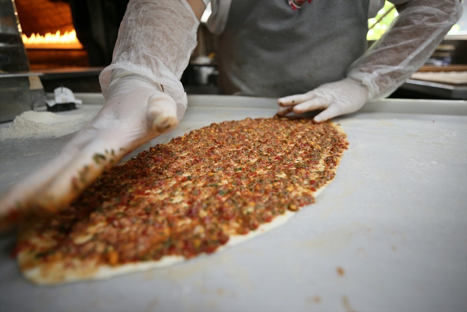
> what is distance of the black plastic object on counter @ [61, 106] to the camera
That's 66.9 cm.
> Depth of the white latex glove @ [327, 100] from the viewer?
It's about 59.2 cm away.
> What's the z-distance of the spot at pixel [274, 7] from the camera?
Its depth is about 63.0 cm.
> how far away is the spot at pixel [255, 93] from the camera in this shot
It's roughly 73.0 cm from the lens.
> Is the lahmacun dough @ [183, 199] less than 59 cm from the camera? Reply YES or NO.
YES
> need distance the lahmacun dough @ [183, 199] to the white latex glove @ [327, 100]
Around 37.1 cm, point to point.
> From this vantage point, how far off is the spot at pixel [42, 230]?
Maybe 29.8 cm.
